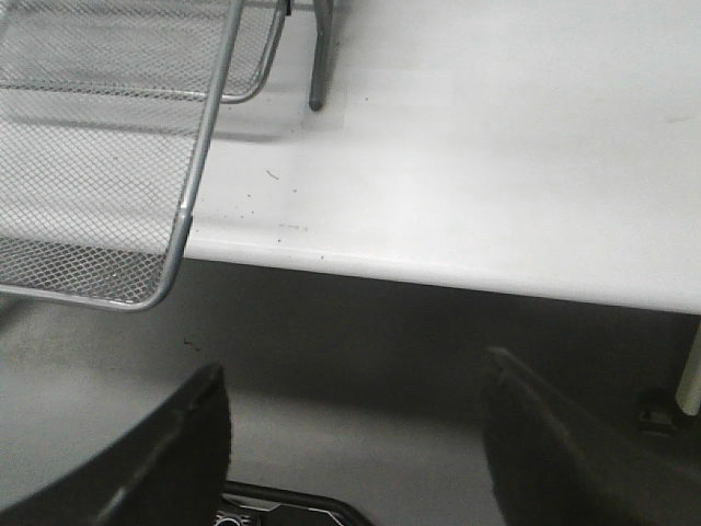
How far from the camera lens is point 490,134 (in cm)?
37.3

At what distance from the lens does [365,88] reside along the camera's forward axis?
0.396 m

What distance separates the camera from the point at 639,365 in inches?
38.92

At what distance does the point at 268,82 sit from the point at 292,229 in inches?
4.74

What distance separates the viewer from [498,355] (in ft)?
0.362

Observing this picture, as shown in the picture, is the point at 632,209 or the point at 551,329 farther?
the point at 551,329

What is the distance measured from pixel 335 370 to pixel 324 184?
773 millimetres

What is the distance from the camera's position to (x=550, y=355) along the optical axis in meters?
1.023

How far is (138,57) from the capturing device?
1.341ft

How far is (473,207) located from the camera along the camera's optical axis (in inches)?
14.04

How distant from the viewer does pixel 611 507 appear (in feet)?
0.199

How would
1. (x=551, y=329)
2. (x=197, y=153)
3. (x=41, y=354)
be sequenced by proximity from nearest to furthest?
1. (x=197, y=153)
2. (x=551, y=329)
3. (x=41, y=354)

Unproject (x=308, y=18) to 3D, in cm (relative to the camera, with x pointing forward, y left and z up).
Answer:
(42.0, 3.0, 17.9)

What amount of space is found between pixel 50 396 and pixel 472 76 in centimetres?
114.2

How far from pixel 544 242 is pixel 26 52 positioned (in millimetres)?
420

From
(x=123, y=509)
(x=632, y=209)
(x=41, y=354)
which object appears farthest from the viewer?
(x=41, y=354)

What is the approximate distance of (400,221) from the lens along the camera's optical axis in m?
0.359

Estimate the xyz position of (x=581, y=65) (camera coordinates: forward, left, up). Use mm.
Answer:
(383, -165, 130)

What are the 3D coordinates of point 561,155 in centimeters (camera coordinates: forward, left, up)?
(36.2, -14.3, 6.4)

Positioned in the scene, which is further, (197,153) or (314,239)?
(314,239)

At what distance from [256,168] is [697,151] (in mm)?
293

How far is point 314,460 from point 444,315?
0.380 m
